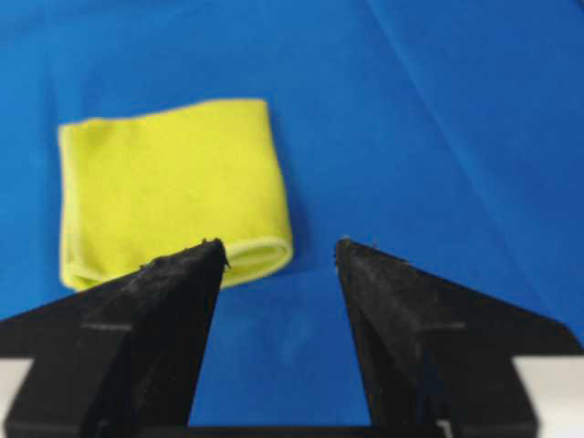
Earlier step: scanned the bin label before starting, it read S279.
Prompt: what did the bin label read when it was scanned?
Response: The bin label read S279.

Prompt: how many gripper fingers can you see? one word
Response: Two

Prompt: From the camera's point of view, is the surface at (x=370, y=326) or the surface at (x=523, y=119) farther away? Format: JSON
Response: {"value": "surface at (x=523, y=119)"}

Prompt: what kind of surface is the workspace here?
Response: It's a plain blue surface with a few faint creases.

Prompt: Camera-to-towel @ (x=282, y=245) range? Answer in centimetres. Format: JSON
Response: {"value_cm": 36.0}

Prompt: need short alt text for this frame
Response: A folded yellow cloth lies on a blue surface in front of a dark gripper.

